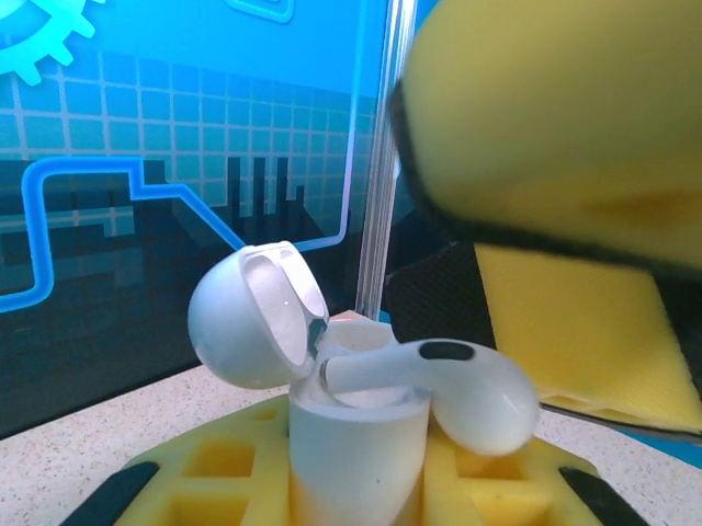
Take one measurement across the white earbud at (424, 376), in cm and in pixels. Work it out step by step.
True span ≈ 2.7 cm
Opposite edges: (364, 351), (536, 422)
Span in pixels = √((536 - 364)² + (422 - 351)²) = 186 px
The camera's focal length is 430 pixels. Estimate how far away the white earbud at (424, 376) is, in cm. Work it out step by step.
Depth = focal length · true span / span in pixels = 430 · 2.7 / 186 = 6.2 cm
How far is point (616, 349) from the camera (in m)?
0.080
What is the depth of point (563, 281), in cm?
8.3
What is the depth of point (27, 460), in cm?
42.8
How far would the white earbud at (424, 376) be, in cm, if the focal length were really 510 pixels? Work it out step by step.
Depth = focal length · true span / span in pixels = 510 · 2.7 / 186 = 7.4 cm
